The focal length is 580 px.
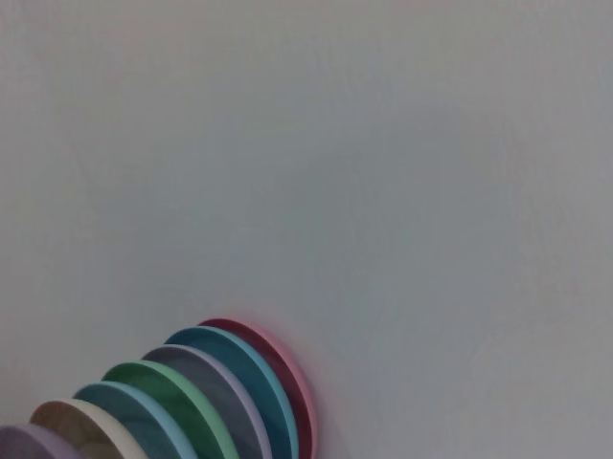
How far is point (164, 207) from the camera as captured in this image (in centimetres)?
60.4

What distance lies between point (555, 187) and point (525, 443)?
200 mm

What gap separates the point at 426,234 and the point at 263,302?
184 mm

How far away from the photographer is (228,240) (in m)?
0.567

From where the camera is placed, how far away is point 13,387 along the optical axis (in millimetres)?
834

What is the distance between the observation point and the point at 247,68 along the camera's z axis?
1.682 ft

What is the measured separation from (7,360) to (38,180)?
0.947 feet

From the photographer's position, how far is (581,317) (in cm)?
41.3

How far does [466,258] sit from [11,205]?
1.920 ft

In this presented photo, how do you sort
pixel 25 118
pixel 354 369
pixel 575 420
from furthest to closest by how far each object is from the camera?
pixel 25 118 → pixel 354 369 → pixel 575 420

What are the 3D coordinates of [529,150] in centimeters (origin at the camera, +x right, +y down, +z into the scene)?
(15.1, -5.6, 40.9)

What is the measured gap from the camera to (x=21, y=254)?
0.754 meters

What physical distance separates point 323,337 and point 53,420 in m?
0.229

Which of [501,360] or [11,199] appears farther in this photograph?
[11,199]

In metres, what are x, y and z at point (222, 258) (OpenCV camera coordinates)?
(-0.090, 0.028, 0.576)

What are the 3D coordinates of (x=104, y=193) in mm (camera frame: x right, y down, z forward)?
(-231, -42, 647)

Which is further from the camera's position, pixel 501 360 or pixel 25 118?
pixel 25 118

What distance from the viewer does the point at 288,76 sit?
0.492 meters

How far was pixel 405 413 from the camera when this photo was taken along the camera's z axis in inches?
19.85

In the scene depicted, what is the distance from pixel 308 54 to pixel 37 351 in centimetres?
56.4

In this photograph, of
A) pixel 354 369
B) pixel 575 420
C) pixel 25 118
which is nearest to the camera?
pixel 575 420

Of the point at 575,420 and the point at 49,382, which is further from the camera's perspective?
the point at 49,382

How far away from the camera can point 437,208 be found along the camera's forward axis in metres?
0.450
